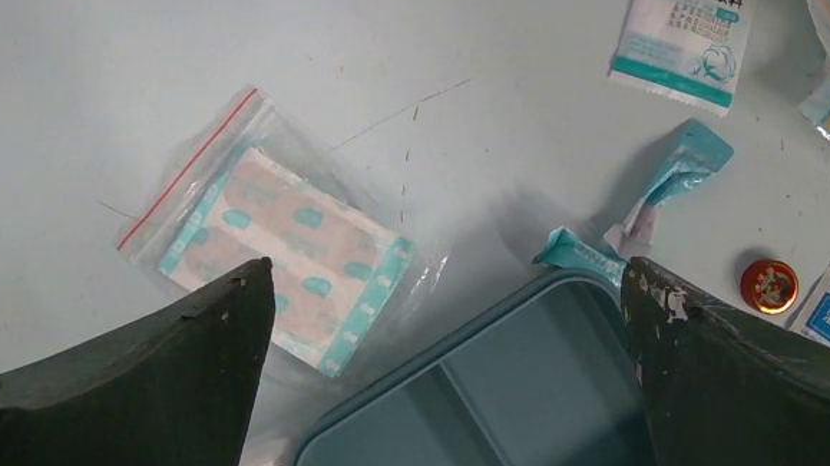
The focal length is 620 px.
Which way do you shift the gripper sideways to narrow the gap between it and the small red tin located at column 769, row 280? right
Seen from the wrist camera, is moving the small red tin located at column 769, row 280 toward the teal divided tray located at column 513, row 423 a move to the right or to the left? left
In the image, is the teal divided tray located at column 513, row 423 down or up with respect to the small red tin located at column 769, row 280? down
